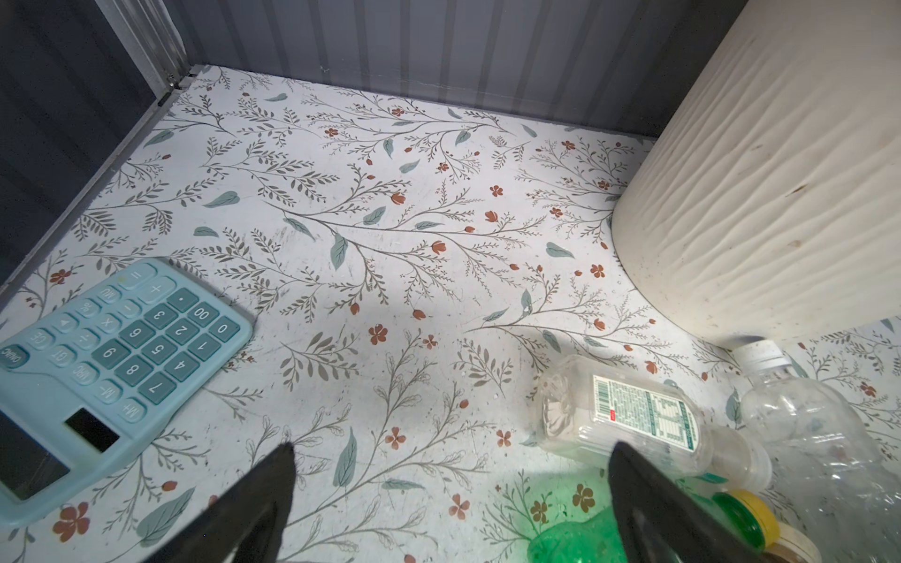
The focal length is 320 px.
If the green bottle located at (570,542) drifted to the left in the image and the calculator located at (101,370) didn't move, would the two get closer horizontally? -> yes
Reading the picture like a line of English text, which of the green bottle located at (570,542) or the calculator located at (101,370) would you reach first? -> the calculator
